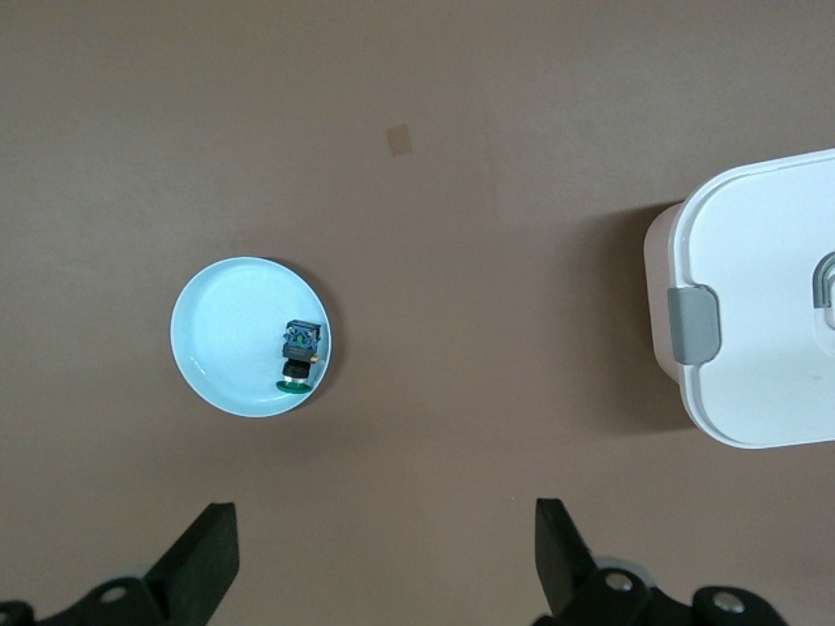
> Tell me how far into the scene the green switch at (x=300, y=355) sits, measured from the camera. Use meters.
0.558
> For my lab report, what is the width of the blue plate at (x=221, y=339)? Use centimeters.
18.7
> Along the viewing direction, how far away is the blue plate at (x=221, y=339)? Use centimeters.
58.7
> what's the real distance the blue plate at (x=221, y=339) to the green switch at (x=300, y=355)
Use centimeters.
10.6
